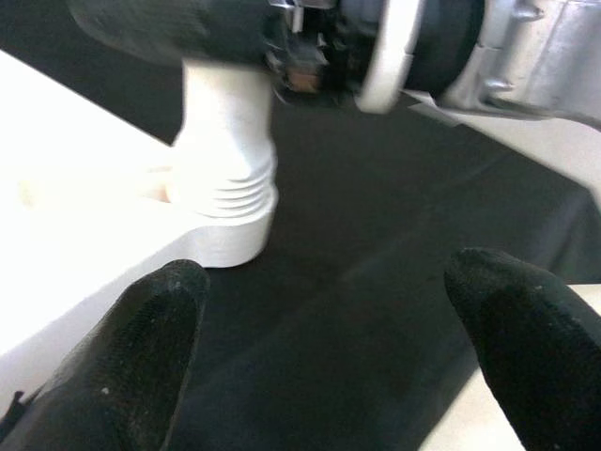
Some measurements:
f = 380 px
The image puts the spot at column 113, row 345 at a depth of 6.4 centimetres.
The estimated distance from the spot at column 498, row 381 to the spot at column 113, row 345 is 7.5 centimetres.
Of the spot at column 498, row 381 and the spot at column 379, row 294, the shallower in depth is the spot at column 498, row 381.
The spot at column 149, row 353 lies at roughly 6.8 centimetres from the camera.
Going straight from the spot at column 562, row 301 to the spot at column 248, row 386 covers 15.4 centimetres.
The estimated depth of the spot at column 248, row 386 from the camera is 18.7 centimetres.
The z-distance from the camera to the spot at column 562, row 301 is 7.0 centimetres.
